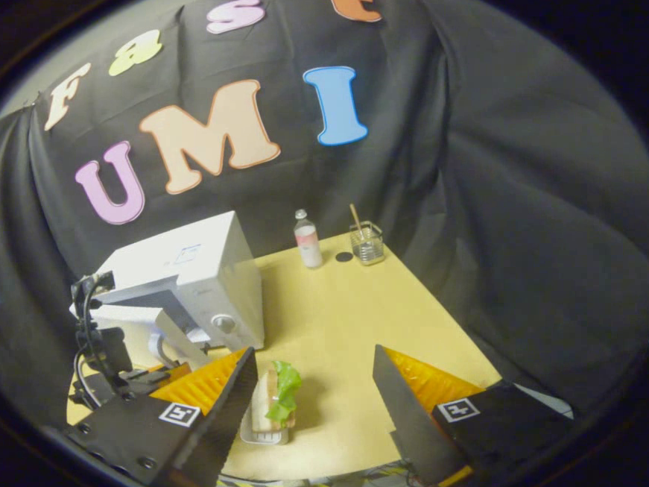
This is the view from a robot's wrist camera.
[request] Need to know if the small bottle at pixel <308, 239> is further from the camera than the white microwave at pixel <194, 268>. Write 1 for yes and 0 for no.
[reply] 1
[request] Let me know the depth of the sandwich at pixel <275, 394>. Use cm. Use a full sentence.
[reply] The sandwich at pixel <275, 394> has a depth from the camera of 25.0 cm.
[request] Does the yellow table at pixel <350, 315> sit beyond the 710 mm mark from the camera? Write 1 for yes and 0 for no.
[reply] 0
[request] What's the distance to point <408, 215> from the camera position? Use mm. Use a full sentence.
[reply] The distance from the camera to point <408, 215> is 883 mm.
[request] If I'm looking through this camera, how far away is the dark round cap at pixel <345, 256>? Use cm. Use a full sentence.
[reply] Measured from the camera, the dark round cap at pixel <345, 256> is 74.3 cm away.
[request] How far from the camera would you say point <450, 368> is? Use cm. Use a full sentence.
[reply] Point <450, 368> is at a depth of 34.0 cm.
